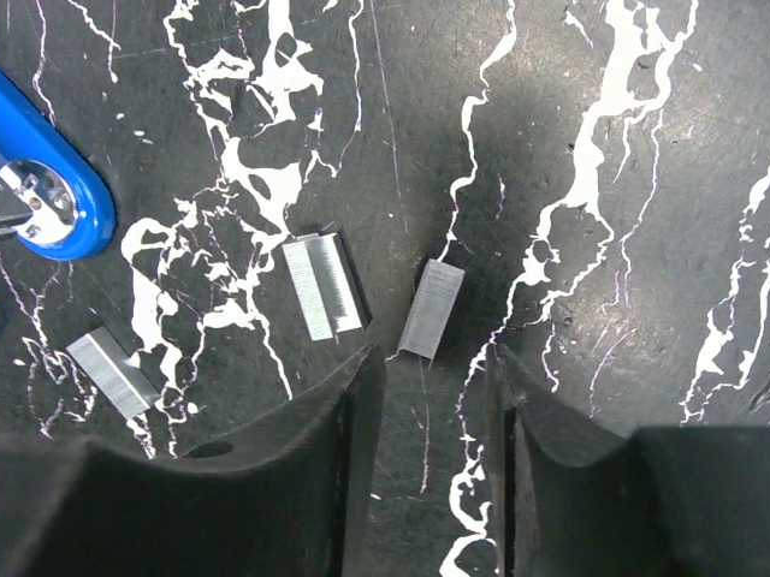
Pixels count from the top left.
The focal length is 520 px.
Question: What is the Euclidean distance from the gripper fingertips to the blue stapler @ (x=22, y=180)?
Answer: 14.5 cm

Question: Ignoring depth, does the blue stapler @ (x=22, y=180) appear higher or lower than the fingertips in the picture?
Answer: higher

